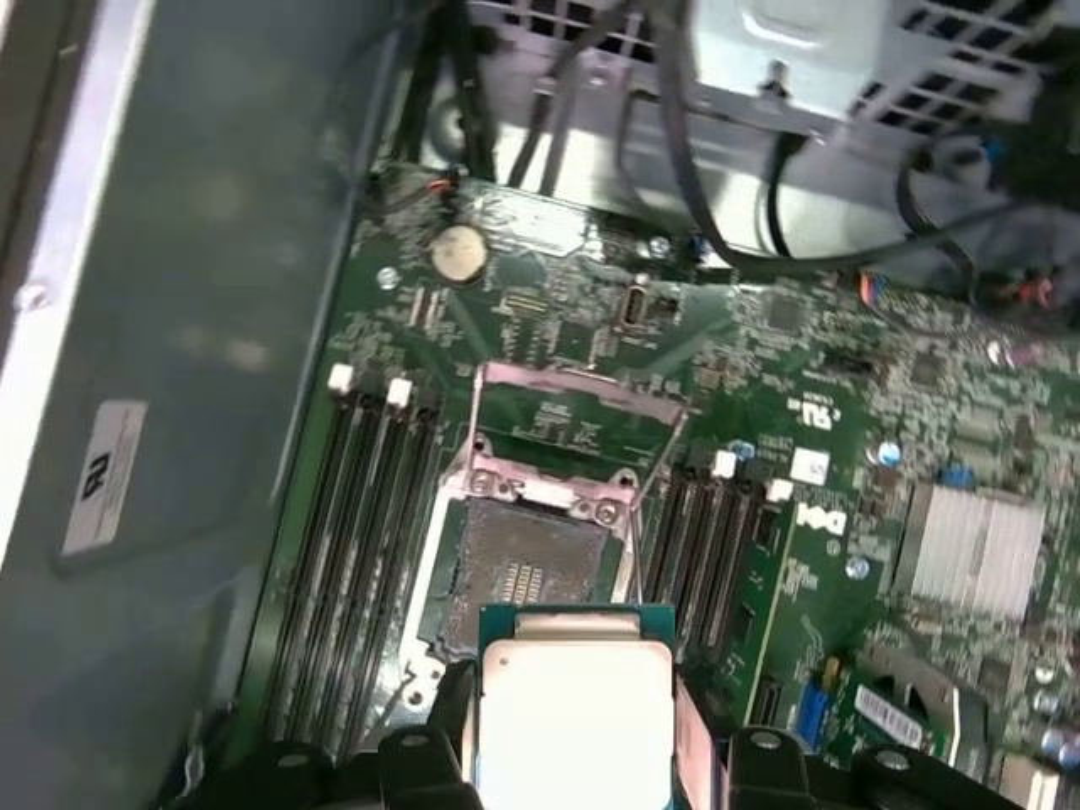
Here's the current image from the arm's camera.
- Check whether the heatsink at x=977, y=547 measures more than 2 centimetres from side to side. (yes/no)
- Yes
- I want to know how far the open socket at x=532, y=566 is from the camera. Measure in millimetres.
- 243 millimetres
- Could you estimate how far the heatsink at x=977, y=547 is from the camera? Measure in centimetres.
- 23.9 centimetres
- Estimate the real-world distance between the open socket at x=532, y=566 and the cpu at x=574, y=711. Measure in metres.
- 0.100 metres
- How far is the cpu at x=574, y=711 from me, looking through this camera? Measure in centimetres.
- 14.4 centimetres
